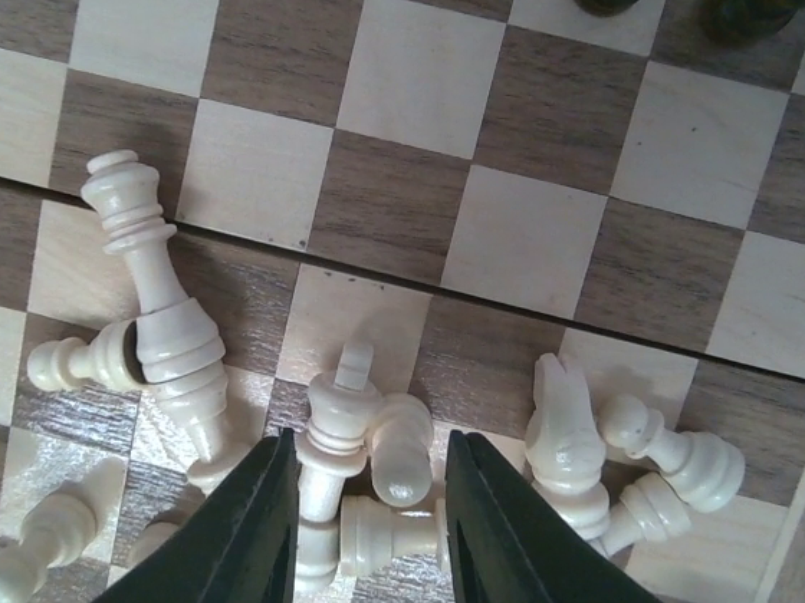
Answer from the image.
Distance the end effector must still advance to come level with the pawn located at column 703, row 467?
Around 1.5 centimetres forward.
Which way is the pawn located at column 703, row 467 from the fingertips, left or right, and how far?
6.9 centimetres to the right, more or less.
